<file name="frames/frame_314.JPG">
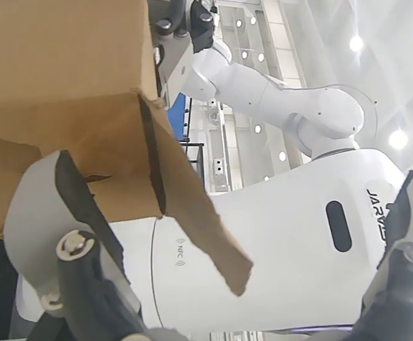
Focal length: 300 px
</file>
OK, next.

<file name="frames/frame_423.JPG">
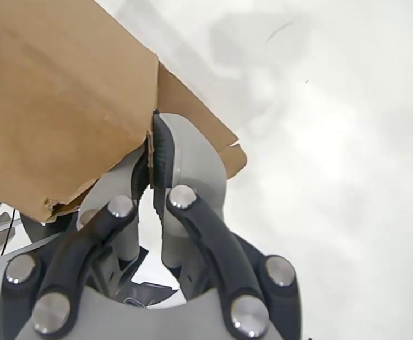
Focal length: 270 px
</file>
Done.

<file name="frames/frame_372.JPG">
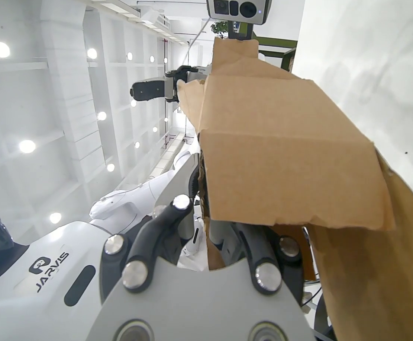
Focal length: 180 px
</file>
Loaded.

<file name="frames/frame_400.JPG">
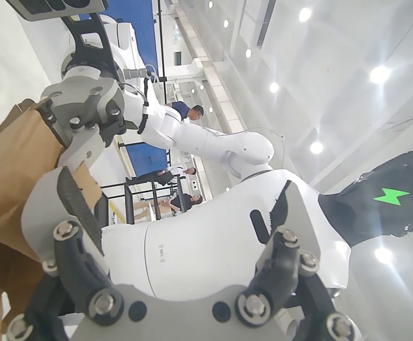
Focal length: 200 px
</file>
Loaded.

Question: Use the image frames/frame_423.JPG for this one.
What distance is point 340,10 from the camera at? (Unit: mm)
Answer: around 183 mm

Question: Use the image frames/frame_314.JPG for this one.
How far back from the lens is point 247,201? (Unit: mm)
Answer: around 468 mm

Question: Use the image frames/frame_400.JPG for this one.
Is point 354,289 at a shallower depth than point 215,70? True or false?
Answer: true

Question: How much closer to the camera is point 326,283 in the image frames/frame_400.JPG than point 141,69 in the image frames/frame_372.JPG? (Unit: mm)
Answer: 5065 mm

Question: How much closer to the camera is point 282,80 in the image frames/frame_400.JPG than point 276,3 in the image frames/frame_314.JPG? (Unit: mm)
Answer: 1263 mm

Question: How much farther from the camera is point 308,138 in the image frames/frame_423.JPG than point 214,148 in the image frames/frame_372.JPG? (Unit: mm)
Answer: 168 mm

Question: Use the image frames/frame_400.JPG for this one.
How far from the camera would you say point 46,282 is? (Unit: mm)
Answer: around 62 mm

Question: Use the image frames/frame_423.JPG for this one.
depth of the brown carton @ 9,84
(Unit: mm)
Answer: around 66 mm

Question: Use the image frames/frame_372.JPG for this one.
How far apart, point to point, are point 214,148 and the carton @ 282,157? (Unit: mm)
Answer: around 28 mm

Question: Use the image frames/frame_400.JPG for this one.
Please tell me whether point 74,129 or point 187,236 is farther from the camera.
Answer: point 187,236

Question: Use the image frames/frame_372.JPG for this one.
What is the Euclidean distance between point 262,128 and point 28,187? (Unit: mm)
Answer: around 4896 mm

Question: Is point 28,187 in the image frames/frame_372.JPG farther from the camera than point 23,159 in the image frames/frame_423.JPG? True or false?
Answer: true

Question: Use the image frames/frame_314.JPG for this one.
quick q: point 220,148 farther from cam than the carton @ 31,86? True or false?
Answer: true

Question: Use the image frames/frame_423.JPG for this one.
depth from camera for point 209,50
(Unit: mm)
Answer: around 211 mm

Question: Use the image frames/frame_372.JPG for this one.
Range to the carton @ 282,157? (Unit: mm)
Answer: around 70 mm

